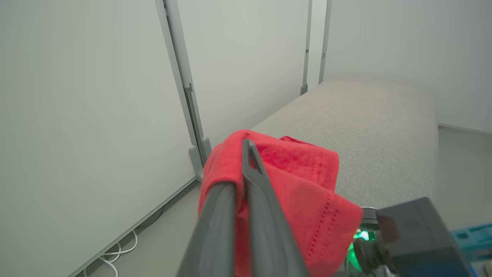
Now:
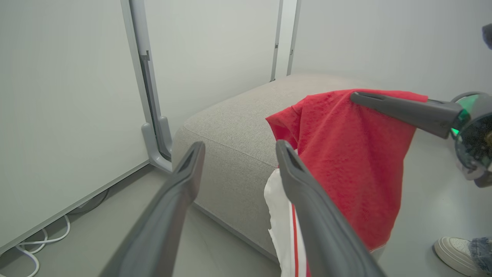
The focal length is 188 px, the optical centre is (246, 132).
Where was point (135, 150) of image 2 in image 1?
[184, 169]
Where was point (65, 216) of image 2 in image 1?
[133, 230]
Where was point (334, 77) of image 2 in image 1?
[372, 83]
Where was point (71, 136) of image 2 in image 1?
[135, 166]
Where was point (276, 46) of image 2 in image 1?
[306, 50]
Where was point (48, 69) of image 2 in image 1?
[115, 115]
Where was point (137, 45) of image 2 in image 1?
[181, 80]
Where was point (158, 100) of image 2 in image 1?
[201, 124]
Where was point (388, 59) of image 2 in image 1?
[431, 58]
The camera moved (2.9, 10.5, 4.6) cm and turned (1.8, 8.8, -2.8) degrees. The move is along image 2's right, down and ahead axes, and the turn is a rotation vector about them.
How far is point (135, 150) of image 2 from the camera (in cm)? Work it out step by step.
Same point in image 1: (184, 169)
Lens distortion: small
Corrected for the turn = (184, 169) rotated by (-1.8, -8.8, 2.8) degrees = (147, 174)
Disparity in y = 174 - 150 = 24 px
Pixels from centre = 174 - 132 = 42 px
Depth = (focal length × move down - pixels from centre × move ahead) / disparity = (188 × 10.5 - 42 × 4.6) / 24 = (1974 - 193.2) / 24 = 1780.8 / 24 = 74.2 cm
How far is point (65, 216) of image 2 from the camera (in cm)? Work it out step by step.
Same point in image 1: (133, 230)
Lens distortion: too large to triangulate
Depth by eye ≈ 61.1 cm
